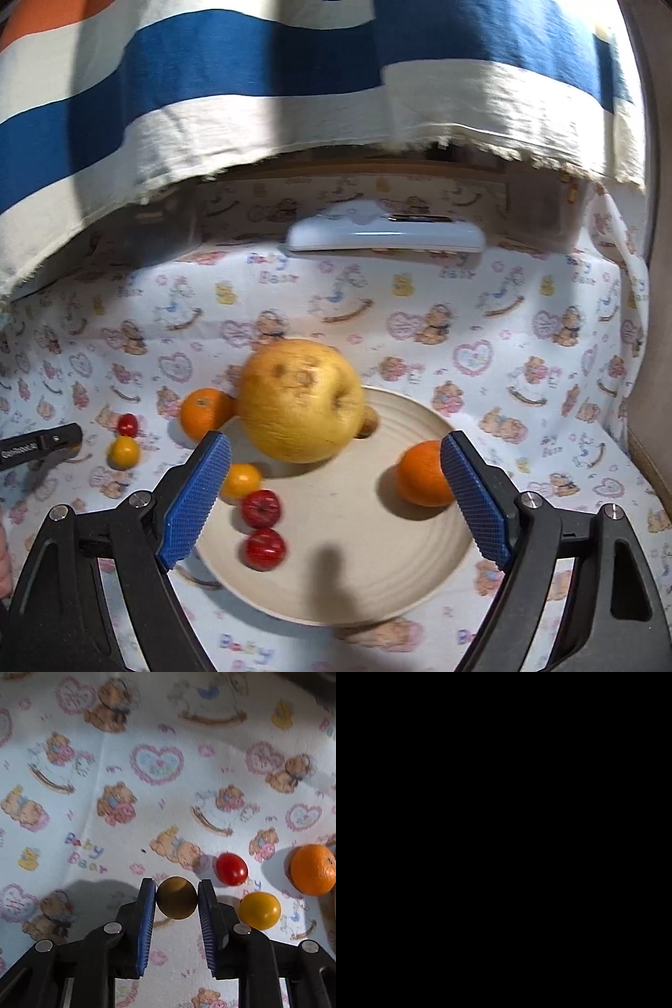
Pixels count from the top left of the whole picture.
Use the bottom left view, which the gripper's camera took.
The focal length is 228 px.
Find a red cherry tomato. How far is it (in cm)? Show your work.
Location: (231, 869)
Opposite edges: (231, 852), (231, 886)
Size in the image = 886 - 852 = 34 px
Actual size ≈ 2.5 cm
Depth = focal length * actual size / size in the image = 228 * 2.5 / 34 = 16.8 cm
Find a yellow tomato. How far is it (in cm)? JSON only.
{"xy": [259, 910], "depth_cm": 13.6}
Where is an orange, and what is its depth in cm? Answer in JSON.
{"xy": [314, 869], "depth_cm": 16.6}
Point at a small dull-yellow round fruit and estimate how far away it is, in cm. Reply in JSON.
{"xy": [177, 902], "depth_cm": 11.6}
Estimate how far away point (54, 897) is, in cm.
12.3
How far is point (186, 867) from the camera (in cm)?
17.1
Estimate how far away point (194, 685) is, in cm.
11.0
